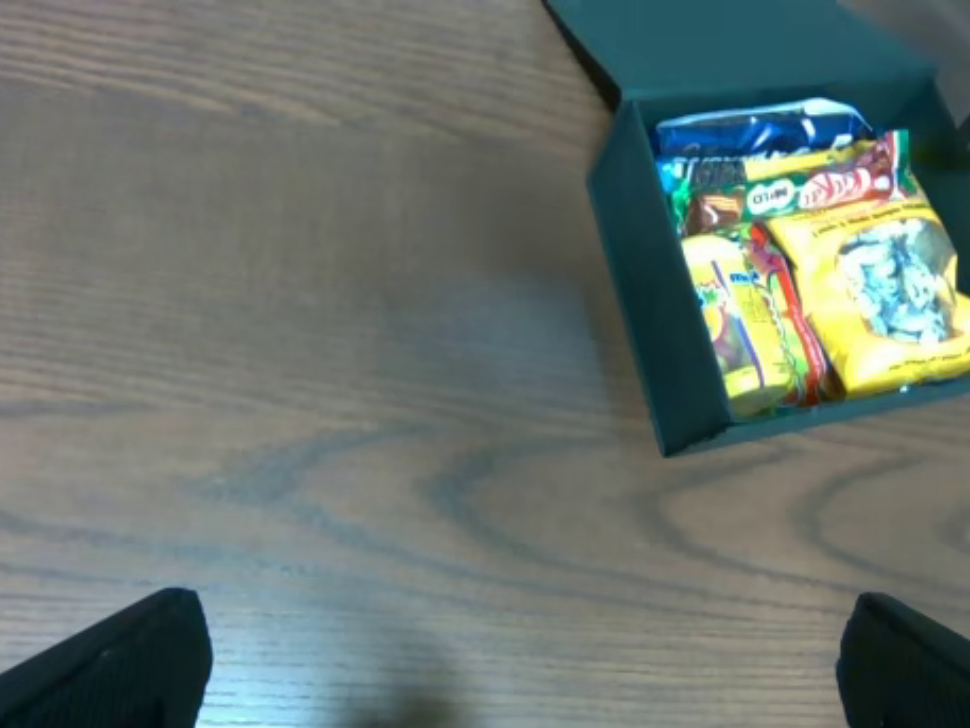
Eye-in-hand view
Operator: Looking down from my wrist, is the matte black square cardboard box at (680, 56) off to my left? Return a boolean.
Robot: False
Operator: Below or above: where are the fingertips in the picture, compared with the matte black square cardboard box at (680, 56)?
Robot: Below.
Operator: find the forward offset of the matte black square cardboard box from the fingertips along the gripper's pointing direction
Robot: Approximately 15.1 inches.
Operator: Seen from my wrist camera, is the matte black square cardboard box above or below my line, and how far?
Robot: Up 2.6 inches.
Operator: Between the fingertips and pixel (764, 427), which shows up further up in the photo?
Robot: Pixel (764, 427).
